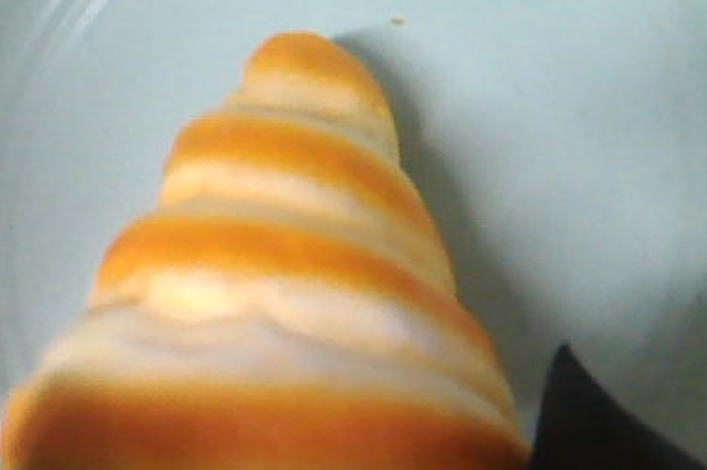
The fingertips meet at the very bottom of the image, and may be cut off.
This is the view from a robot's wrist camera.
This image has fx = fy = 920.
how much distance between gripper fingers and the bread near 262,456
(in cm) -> 0.8 cm.
